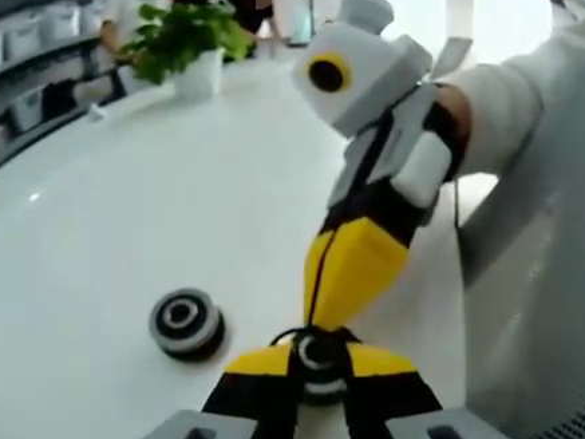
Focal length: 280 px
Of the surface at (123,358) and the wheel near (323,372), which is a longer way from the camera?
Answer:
the surface at (123,358)
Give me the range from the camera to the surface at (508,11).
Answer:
264.6 cm
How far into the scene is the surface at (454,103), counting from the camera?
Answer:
14.5 cm
